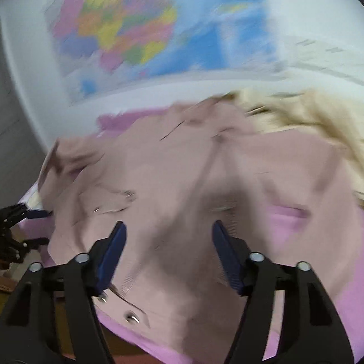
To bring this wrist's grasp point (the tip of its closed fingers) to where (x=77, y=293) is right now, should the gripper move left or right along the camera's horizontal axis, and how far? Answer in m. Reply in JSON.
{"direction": "left", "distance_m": 0.031}

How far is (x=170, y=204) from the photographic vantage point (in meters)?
0.279

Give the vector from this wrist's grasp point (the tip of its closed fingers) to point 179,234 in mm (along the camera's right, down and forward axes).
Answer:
(6, 37, 109)

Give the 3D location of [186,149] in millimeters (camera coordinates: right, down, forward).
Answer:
(11, -70, 370)

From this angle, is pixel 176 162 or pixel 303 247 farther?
pixel 176 162

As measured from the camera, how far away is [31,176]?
3.617ft

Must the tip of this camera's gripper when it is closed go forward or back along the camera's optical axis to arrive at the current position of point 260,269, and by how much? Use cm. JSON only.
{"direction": "back", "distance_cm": 6.2}

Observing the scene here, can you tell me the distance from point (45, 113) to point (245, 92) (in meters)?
1.276

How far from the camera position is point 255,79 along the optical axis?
369 mm

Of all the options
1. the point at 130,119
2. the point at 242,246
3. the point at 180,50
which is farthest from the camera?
the point at 130,119

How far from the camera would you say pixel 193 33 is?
336 mm

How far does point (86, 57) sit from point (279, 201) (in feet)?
2.606

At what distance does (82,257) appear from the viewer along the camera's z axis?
7.0 cm

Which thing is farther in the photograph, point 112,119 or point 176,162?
point 112,119

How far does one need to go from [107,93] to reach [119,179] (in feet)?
1.531

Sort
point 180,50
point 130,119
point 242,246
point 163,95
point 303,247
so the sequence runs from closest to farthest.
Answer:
point 242,246 → point 303,247 → point 180,50 → point 163,95 → point 130,119

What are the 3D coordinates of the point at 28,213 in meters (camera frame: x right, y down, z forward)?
(-0.335, 0.070, 0.265)

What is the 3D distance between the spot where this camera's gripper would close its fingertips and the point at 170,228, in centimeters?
12.3

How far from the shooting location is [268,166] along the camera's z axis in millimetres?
272

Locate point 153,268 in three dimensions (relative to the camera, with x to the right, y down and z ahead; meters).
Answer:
(-0.035, 0.113, 0.204)

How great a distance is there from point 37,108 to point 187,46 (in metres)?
1.234

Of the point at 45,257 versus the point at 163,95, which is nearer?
the point at 45,257

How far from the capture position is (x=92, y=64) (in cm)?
51.0

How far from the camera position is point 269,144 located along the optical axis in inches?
10.74

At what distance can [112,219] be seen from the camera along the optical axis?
269mm

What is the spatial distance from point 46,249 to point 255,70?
62.8 centimetres

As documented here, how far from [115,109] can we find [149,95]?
199 millimetres
